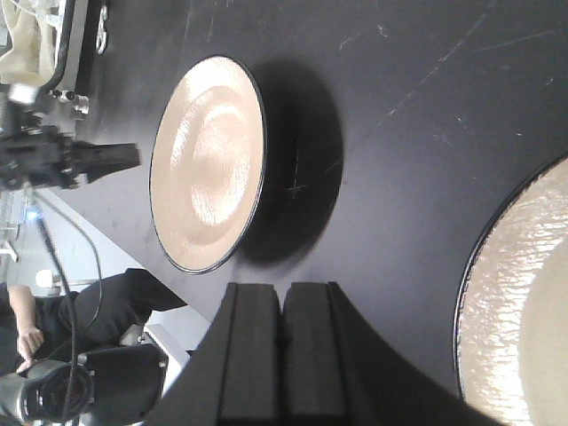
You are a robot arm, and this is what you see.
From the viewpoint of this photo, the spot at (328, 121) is 38 cm away.
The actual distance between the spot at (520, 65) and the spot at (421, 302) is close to 16 cm.
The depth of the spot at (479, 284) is 23 cm.
